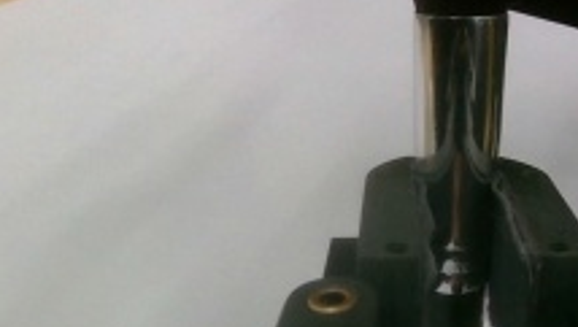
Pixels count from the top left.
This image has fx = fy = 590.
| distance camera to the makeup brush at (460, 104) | 7.8 centimetres |
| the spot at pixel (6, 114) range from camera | 33.4 centimetres |
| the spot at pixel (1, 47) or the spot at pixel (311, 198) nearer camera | the spot at pixel (311, 198) |
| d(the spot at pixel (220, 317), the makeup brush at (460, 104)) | 17.6 centimetres |
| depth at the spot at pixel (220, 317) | 23.3 centimetres |
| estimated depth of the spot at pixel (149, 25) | 41.9 centimetres |
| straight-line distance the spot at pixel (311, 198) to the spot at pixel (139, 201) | 7.9 centimetres |
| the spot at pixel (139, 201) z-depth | 28.4 centimetres |
